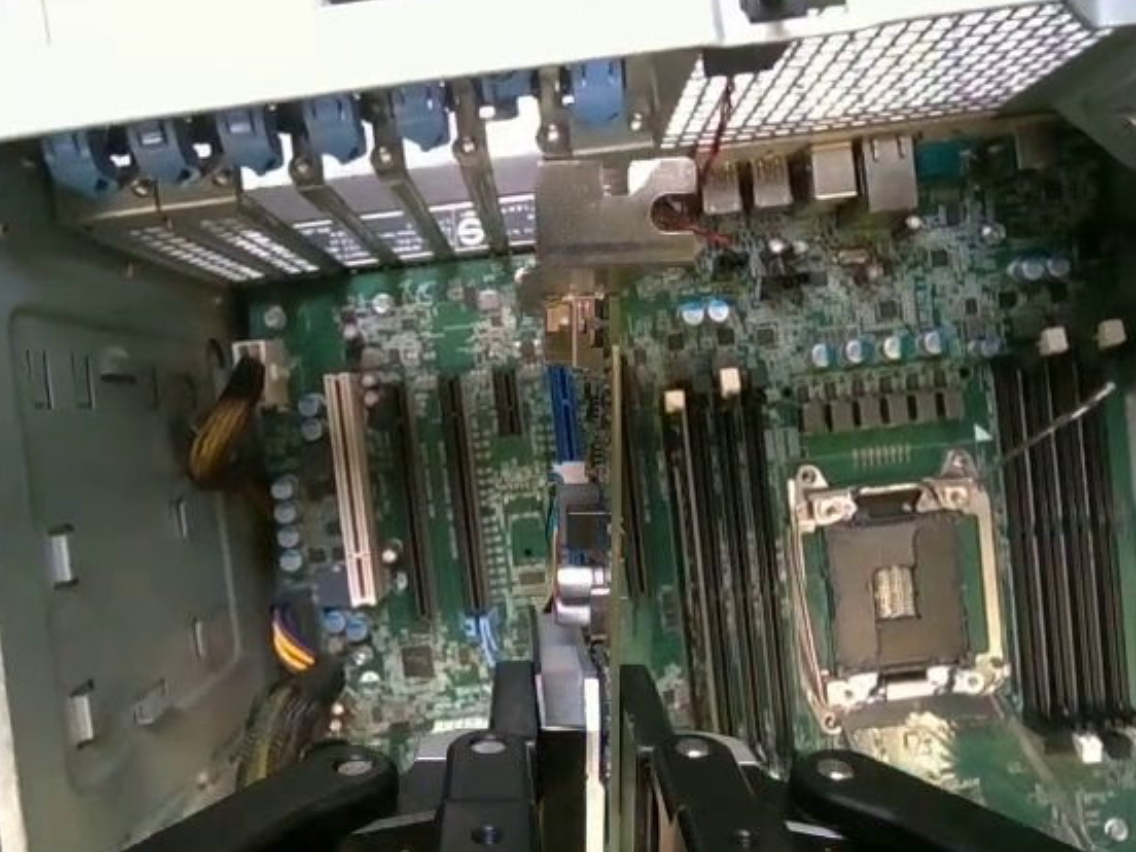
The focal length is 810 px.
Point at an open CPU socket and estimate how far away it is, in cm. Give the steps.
Position in the image: (894, 585)
Opposite edges: (885, 484), (907, 701)
Size in pixels = sqrt((907 - 885)^2 + (701 - 484)^2) = 218 px
True size: about 8.1 cm
Distance = focal length * true size / size in pixels = 810 * 8.1 / 218 = 30.1 cm
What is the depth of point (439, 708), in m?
0.312
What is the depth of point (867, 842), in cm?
9.3
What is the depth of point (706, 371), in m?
0.303
